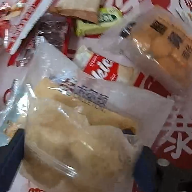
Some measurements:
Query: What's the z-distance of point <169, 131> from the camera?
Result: 15.4cm.
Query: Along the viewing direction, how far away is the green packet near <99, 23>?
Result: 18.1cm.
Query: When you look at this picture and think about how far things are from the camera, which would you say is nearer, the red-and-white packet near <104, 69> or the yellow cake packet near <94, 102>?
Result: The yellow cake packet.
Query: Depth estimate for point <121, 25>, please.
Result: 15.8cm.
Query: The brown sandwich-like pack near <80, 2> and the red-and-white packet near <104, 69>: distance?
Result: 10.0cm.
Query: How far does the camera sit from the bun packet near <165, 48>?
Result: 14.2cm.
